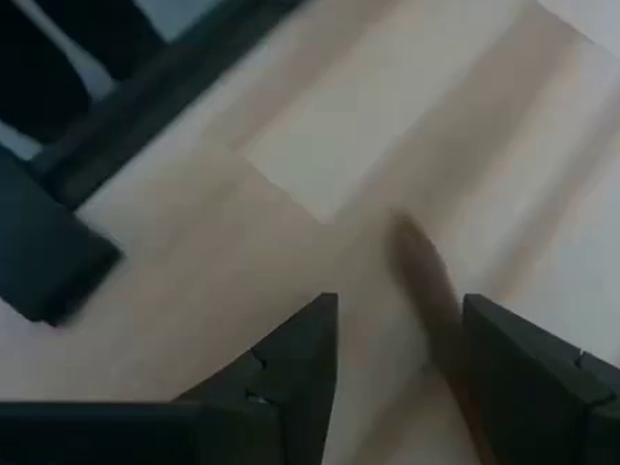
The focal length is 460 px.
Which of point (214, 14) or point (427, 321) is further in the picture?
point (214, 14)

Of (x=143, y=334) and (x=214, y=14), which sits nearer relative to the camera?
(x=143, y=334)

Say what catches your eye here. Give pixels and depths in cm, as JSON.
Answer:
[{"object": "blurred brown pencil", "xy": [426, 280], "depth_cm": 12.3}]

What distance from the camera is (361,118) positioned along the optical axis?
0.14 meters

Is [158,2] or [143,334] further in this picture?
[158,2]

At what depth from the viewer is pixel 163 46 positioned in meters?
0.15

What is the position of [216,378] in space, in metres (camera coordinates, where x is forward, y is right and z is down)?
(0.067, -0.013, 0.021)

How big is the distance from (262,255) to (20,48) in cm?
10.0

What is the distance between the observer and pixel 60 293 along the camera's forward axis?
0.12 m

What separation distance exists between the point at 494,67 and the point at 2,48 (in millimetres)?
153

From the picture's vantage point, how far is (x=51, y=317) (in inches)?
4.77

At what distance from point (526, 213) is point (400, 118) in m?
0.05

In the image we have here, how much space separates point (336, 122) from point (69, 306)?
0.09m

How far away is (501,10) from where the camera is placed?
0.15 meters

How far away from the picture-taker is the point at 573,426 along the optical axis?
0.189ft

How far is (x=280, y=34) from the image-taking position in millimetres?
147

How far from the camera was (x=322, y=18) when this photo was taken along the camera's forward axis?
148 millimetres

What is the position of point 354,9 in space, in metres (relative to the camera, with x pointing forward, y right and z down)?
(0.150, 0.015, -0.074)
